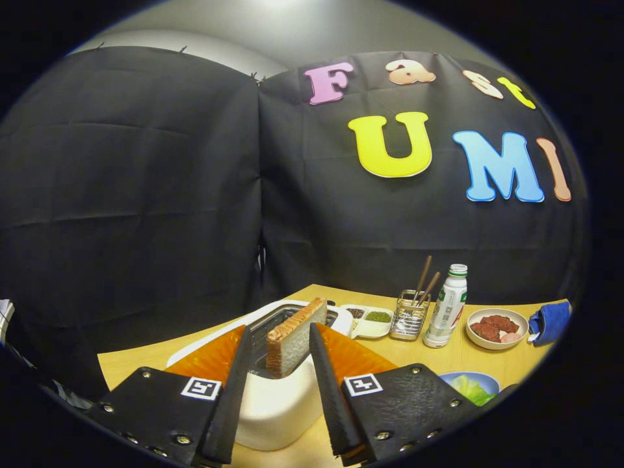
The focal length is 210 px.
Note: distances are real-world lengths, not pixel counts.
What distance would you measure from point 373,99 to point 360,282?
868 mm

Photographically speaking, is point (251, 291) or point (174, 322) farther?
point (251, 291)

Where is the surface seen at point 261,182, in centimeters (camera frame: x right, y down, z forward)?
(-24.1, -29.1, 100.2)

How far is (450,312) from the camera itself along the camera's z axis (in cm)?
32.3

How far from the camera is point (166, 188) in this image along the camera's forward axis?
1.955 ft

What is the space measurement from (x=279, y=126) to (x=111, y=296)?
111.4 centimetres

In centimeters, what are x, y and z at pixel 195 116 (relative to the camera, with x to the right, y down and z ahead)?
(-45.0, -57.7, 65.5)

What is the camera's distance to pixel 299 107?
882mm

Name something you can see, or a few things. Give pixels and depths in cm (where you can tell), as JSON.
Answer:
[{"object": "pale blue round plate", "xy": [488, 378]}, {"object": "light wooden table", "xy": [439, 357]}, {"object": "white divided dish", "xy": [371, 322], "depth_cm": 47.4}, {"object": "clear glass holder", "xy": [409, 318]}, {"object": "blue cloth", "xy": [550, 322]}]

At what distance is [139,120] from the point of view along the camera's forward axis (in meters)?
0.46

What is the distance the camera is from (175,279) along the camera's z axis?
24.61 inches

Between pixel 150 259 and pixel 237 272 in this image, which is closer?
pixel 150 259

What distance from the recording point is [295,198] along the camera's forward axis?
914 millimetres

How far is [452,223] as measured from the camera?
0.60 m

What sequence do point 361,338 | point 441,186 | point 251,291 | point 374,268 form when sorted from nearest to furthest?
point 361,338 → point 441,186 → point 374,268 → point 251,291

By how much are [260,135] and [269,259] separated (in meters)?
0.74

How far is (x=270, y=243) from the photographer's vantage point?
3.265 ft

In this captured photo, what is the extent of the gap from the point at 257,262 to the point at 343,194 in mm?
543
